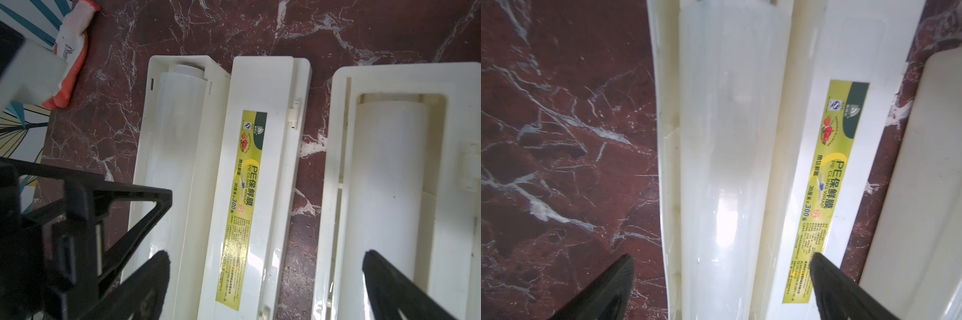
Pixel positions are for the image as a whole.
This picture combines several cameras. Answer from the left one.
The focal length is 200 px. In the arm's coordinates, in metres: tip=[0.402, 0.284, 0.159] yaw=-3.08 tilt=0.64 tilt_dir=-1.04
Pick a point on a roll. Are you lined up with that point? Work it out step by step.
Roll: at (389, 173)
Where the gripper would land if lowered vertically: (305, 207)
Gap right in the picture ≈ 0.072 m
Gap up in the picture ≈ 0.039 m
Picture right, in the arm's axes = (cos(yaw), sin(yaw)) = (cos(-3.08), sin(-3.08)) = (-0.998, -0.062)
Picture up, in the arm's axes = (-sin(yaw), cos(yaw)) = (0.062, -0.998)
Move = gap right * picture right + gap up * picture up = 0.072 * (-0.998, -0.062) + 0.039 * (0.062, -0.998) = (-0.069, -0.043) m
Target = tip + move = (0.402, 0.284) + (-0.069, -0.043) = (0.333, 0.241) m
Distance to move = sqrt((-0.069)^2 + (-0.043)^2) = 0.081 m
Lined up (within 0.02 m)? 0.081 >= 0.02, so no
